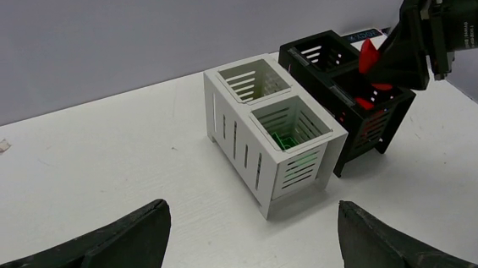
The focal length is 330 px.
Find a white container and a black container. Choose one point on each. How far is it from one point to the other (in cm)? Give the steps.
White container: at (256, 104), depth ≈ 42.8 cm
Black container: at (333, 69), depth ≈ 49.0 cm
Difference across the image ≈ 12.9 cm
Depth difference = 49.0 − 42.8 = 6.2 cm
Total distance = √(difference across the image² + depth difference²) = √(12.9² + 6.2²) = 14.3 cm
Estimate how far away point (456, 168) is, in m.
0.56
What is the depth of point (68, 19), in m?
0.48
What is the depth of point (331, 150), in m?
0.44
